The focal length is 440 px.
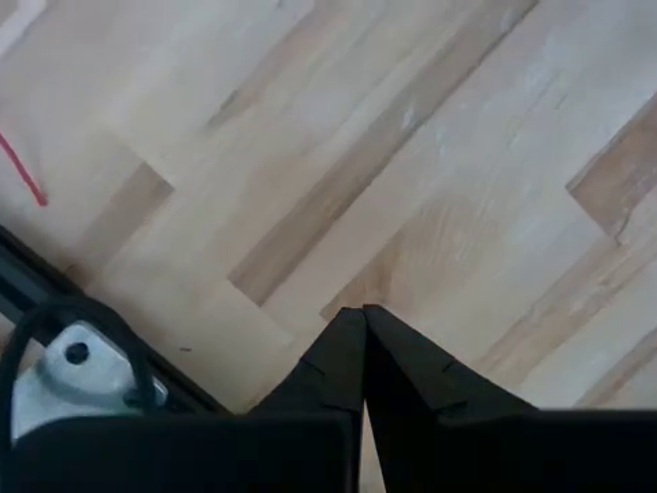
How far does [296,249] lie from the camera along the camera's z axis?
0.209 metres

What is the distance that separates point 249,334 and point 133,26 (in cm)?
14.6

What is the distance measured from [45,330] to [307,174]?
130 millimetres

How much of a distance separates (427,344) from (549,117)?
0.566ft

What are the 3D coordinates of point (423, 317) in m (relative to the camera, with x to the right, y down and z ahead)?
(0.047, 0.035, 0.219)

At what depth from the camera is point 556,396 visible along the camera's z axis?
0.759 ft

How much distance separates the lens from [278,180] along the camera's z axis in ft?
0.666

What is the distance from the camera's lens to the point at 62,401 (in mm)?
194

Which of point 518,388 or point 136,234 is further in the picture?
point 518,388

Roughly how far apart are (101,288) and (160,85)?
0.096m

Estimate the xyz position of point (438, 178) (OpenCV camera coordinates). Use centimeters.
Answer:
(5.2, -3.2, 20.9)

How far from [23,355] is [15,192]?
7.1 centimetres

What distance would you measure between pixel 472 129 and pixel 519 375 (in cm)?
12.7

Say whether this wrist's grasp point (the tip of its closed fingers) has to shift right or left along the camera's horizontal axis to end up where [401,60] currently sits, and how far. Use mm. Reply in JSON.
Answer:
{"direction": "right", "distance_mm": 23}

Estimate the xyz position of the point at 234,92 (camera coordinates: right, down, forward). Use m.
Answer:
(-0.041, -0.068, 0.196)

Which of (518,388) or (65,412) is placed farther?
(518,388)

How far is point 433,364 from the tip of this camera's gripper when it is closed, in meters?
0.038

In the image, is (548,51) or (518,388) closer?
(548,51)

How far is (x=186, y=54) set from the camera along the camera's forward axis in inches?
7.54

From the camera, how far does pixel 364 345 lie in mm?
82

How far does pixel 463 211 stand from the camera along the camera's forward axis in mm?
212

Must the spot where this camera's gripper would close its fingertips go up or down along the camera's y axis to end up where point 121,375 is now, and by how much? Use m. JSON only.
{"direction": "down", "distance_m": 0.035}

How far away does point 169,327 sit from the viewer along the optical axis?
0.687 feet

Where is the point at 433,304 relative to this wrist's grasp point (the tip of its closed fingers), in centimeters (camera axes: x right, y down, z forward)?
(4.2, 0.9, 10.9)

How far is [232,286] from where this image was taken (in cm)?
20.9
